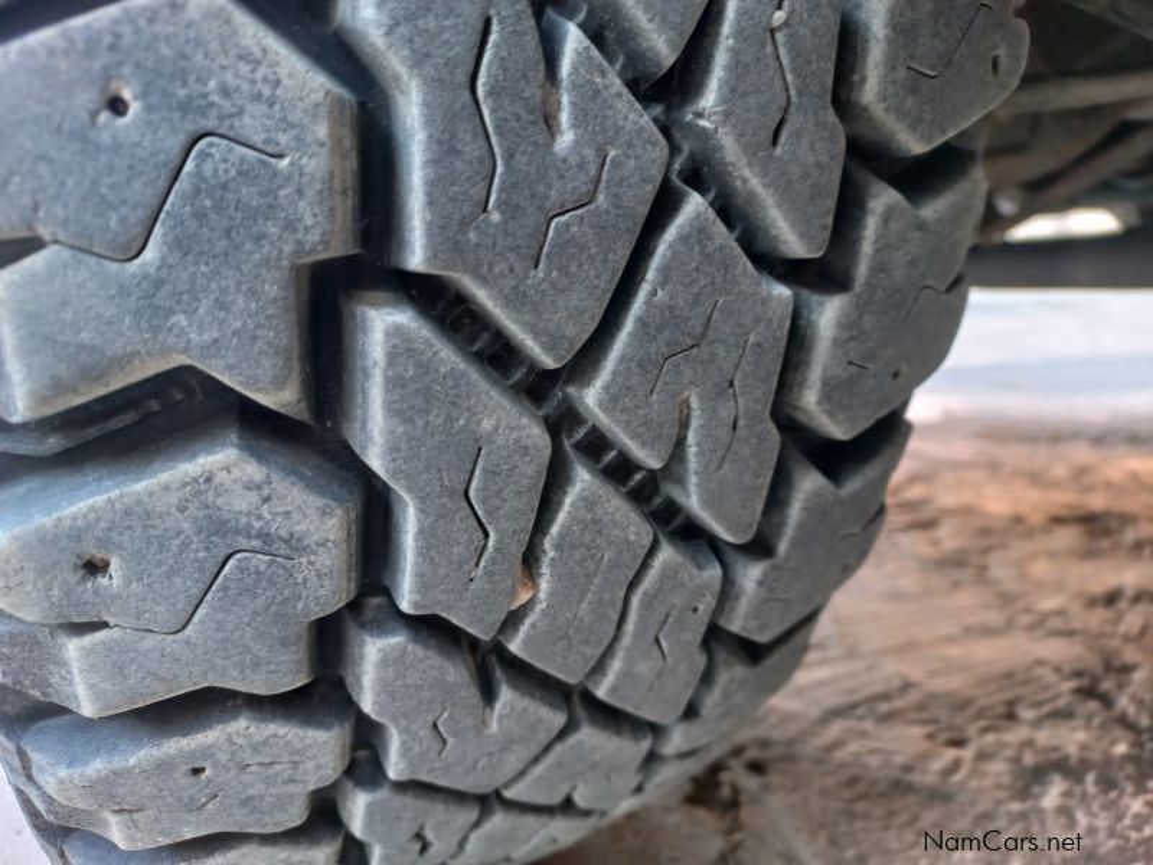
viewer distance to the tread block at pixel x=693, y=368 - 27.2 cm
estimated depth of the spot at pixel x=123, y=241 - 22.3 cm
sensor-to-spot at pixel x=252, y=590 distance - 25.1 cm
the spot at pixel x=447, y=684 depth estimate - 27.7 cm
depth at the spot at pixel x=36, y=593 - 24.3 cm
